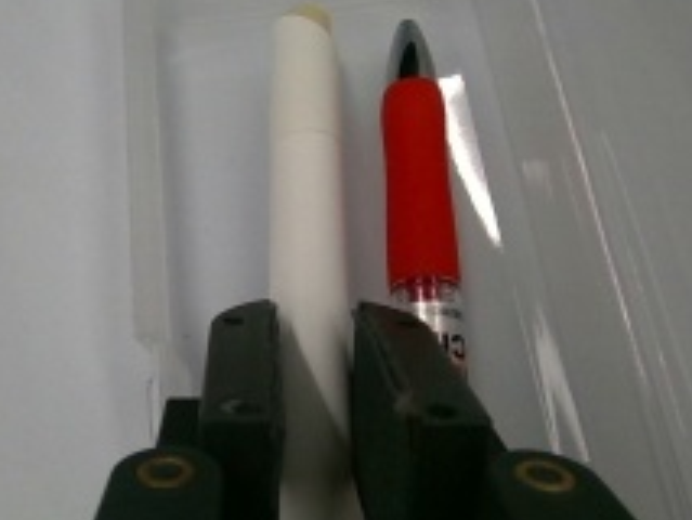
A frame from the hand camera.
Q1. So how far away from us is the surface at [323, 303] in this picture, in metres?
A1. Approximately 0.095 m.

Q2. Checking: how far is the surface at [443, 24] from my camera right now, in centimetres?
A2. Approximately 14.7 cm.

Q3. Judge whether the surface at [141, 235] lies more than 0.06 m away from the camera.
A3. Yes.

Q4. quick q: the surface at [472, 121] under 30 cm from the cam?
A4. Yes.

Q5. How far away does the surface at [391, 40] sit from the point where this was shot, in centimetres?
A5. Approximately 14.4 cm.

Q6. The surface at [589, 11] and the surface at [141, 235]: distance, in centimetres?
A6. Approximately 9.8 cm.

